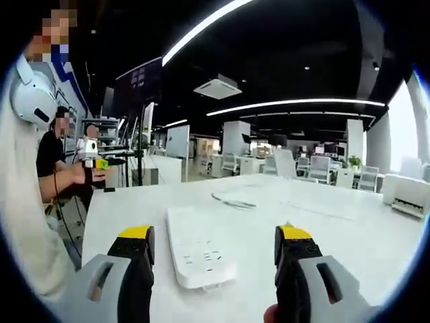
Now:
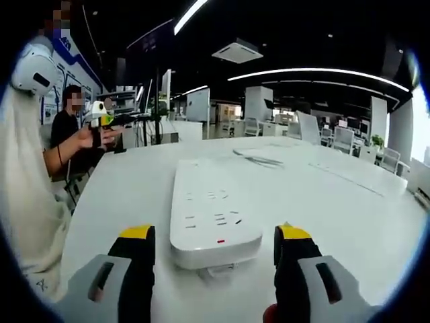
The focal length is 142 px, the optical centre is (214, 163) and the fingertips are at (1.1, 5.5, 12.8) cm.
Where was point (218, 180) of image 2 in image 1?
[202, 227]
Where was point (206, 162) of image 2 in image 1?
[190, 208]
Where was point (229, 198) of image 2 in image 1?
[211, 242]
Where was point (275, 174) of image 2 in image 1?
[250, 216]
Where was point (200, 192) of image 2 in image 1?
[190, 238]
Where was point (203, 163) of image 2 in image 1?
[188, 211]
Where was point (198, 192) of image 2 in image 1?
[188, 237]
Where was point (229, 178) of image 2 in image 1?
[210, 225]
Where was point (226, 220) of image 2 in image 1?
[210, 257]
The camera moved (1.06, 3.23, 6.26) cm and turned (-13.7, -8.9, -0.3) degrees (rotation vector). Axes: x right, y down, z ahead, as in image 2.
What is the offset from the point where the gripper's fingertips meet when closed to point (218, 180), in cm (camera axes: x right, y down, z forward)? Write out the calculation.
Same point in image 1: (202, 227)
Lens distortion: small
Corrected for the turn = (202, 227) rotated by (13.7, 8.9, 0.3) degrees = (224, 189)
Shift in y = 189 - 180 = 9 px, too small to triangulate
Depth by eye ≈ 18.3 cm
Right of the camera = (x - centre x) * depth / focal length = (218 - 214) * 18.3 / 142 = 0.5 cm
Down from the camera = (y - centre y) * depth / focal length = (180 - 163) * 18.3 / 142 = 2.2 cm
From the fingertips = (right, down, depth) - fingertips = (0.5, 2.2, 18.3) - (1.1, 5.5, 12.8) = (-0.6, -3.3, 5.5) cm
Would the fingertips close on that exact spot? no
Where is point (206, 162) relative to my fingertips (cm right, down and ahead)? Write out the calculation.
Same point in image 1: (190, 208)
Lens distortion: too large to triangulate
Depth by eye ≈ 25.9 cm
Right of the camera = (x - centre x) * depth / focal length = (206 - 214) * 25.9 / 142 = -1.5 cm
Down from the camera = (y - centre y) * depth / focal length = (162 - 163) * 25.9 / 142 = -0.2 cm
From the fingertips = (right, down, depth) - fingertips = (-1.5, -0.2, 25.9) - (1.1, 5.5, 12.8) = (-2.6, -5.7, 13.1) cm
Would the fingertips close on that exact spot? no
